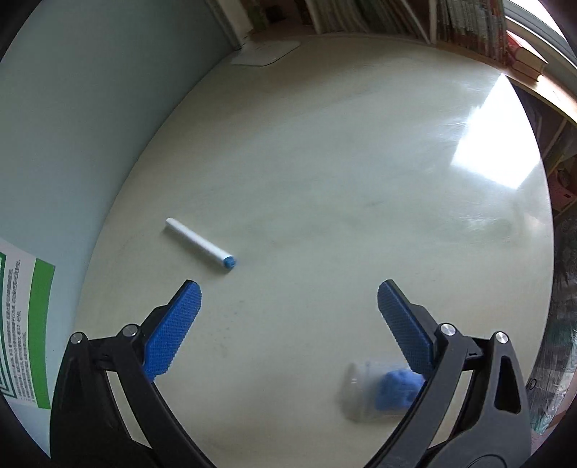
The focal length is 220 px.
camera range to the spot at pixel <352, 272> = 17.4 cm
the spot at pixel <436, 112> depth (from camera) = 20.4 cm
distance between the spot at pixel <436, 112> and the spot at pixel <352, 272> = 22.1 cm
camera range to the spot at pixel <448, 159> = 18.0 cm
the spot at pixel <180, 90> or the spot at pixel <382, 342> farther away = the spot at pixel <180, 90>
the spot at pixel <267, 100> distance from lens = 30.0 cm
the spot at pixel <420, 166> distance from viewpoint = 18.7 cm
